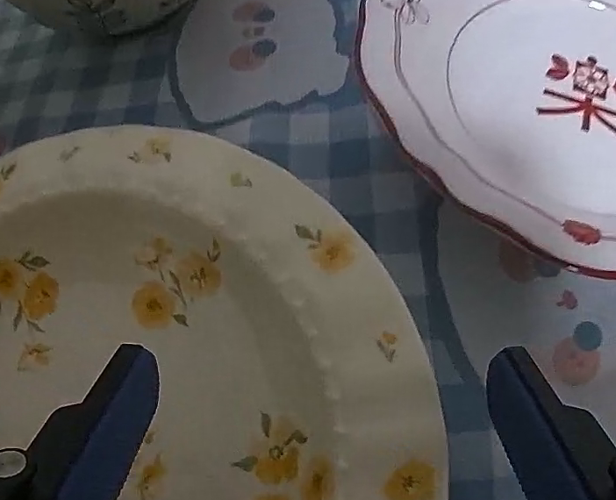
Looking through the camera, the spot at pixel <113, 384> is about 0.098 m away.
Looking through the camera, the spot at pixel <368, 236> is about 0.175 m away.
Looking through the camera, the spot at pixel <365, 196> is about 0.181 m away.
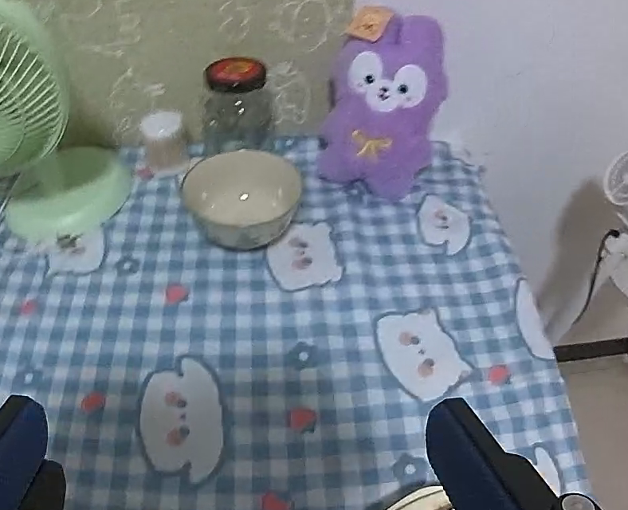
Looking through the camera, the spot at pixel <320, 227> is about 0.557 m away.
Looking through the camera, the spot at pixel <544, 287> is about 0.994 m away.
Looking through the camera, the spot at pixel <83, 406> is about 0.388 m away.
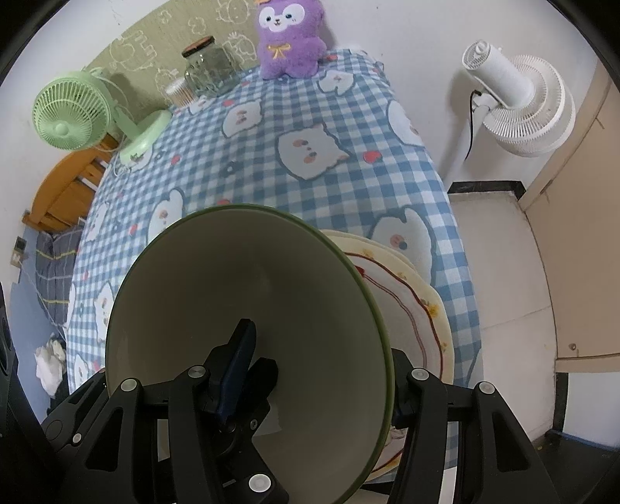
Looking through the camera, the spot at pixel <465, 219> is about 0.914 m away.
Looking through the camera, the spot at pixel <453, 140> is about 0.637 m away.
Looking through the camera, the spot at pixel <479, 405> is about 0.052 m away.
